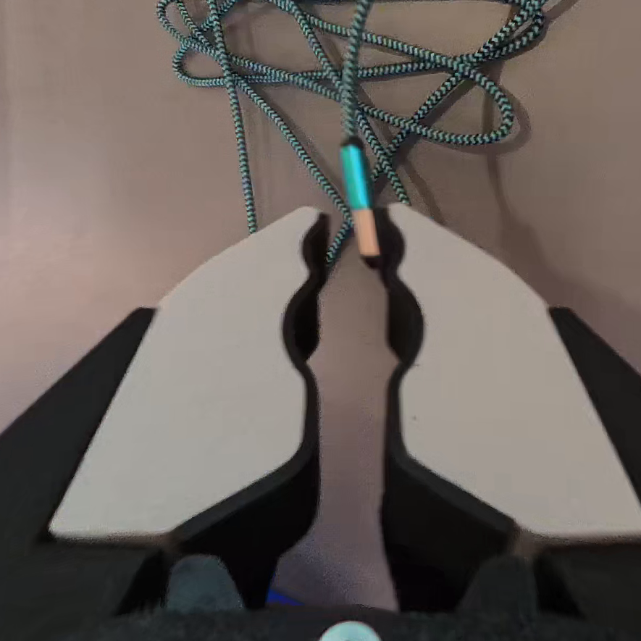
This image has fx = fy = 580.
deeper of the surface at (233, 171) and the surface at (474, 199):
surface at (233, 171)
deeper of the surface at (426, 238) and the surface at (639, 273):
surface at (639, 273)
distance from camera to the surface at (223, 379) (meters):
0.084
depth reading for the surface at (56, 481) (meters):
0.073
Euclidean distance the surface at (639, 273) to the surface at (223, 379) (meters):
0.141
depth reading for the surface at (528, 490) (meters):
0.068
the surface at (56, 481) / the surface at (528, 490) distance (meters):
0.055
